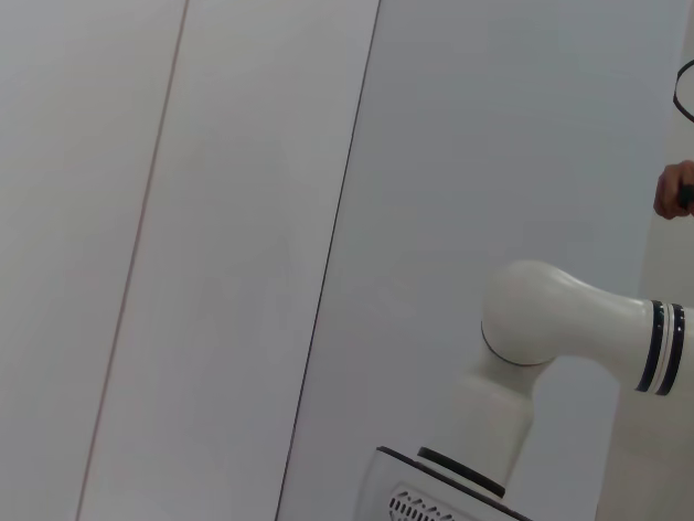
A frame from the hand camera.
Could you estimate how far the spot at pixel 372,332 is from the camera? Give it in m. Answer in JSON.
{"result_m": 0.833}
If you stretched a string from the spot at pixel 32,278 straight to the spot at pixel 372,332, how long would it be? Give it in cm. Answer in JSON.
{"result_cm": 46.2}
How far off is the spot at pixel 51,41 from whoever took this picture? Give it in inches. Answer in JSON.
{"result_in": 17.1}
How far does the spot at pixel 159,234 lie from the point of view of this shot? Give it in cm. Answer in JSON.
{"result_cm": 55.6}
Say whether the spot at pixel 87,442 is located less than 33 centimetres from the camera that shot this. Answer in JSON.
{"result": false}
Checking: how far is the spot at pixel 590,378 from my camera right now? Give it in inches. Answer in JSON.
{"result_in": 31.6}
